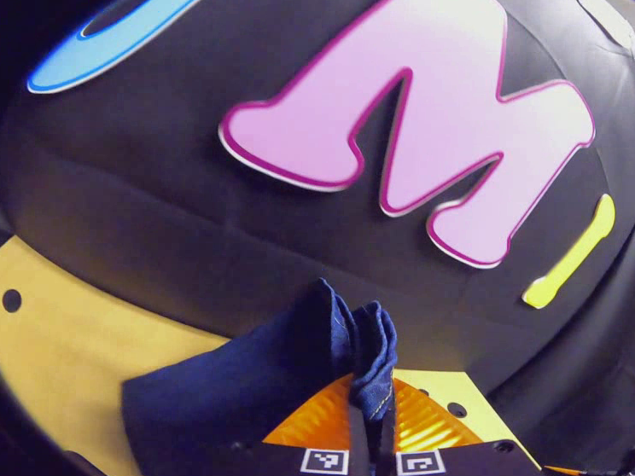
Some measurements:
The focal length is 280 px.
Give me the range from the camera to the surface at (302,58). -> 17.6 cm
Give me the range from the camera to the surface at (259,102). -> 19.8 cm
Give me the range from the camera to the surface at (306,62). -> 17.8 cm
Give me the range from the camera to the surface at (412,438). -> 6.7 cm
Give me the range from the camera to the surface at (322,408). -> 9.5 cm
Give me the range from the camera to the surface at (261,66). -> 18.3 cm
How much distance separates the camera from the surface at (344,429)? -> 7.8 cm
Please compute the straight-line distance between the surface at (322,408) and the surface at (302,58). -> 25.8 cm
